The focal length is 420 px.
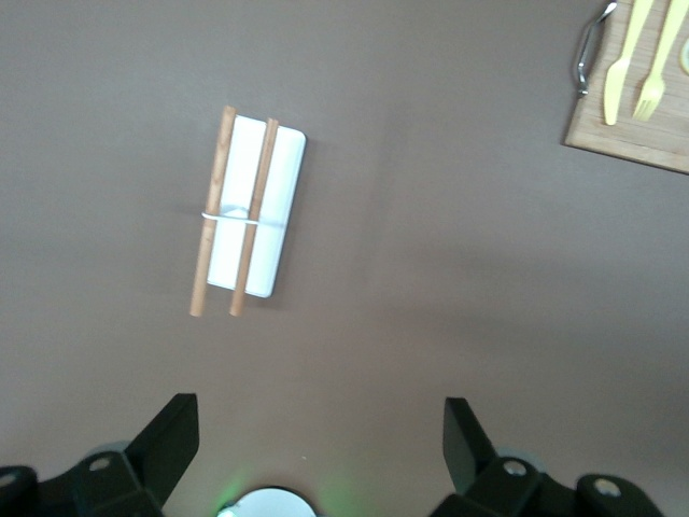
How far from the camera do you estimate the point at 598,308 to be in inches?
23.69

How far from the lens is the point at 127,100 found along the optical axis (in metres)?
0.56

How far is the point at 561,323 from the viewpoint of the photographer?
0.61 metres

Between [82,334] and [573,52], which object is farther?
[82,334]

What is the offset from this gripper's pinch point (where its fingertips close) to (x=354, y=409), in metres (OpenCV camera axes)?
(0.021, 0.165, 0.482)

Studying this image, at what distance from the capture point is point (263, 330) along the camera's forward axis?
62.4cm

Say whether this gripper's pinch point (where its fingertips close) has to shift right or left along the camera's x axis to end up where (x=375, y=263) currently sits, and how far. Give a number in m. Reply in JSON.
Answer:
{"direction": "right", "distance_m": 0.049}

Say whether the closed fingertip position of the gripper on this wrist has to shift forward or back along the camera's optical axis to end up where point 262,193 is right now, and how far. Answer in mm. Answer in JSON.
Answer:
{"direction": "forward", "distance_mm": 318}

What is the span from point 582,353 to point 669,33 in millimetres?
432

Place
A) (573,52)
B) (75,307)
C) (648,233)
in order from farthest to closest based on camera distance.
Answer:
(75,307)
(648,233)
(573,52)

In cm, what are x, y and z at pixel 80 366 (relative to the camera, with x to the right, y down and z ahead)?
(-41.7, 16.2, 64.4)

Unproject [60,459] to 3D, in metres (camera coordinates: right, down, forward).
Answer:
(-0.471, 0.322, 0.678)

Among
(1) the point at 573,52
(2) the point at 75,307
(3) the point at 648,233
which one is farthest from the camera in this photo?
(2) the point at 75,307

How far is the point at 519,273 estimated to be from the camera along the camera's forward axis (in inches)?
23.43

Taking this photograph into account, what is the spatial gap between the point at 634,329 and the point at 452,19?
504 millimetres

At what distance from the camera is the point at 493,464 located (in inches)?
4.30

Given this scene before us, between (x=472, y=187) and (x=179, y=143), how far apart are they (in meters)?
0.41

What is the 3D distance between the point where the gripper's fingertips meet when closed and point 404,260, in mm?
446

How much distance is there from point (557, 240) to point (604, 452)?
13.85 inches

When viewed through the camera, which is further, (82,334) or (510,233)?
(82,334)

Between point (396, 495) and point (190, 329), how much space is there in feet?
1.40

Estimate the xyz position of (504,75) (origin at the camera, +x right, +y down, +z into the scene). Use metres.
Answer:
(0.205, -0.245, 0.543)

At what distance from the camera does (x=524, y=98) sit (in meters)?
0.55

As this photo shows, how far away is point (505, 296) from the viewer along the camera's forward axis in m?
0.60

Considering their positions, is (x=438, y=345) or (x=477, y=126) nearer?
(x=477, y=126)

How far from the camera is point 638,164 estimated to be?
560 mm

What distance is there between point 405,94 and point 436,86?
0.04 m
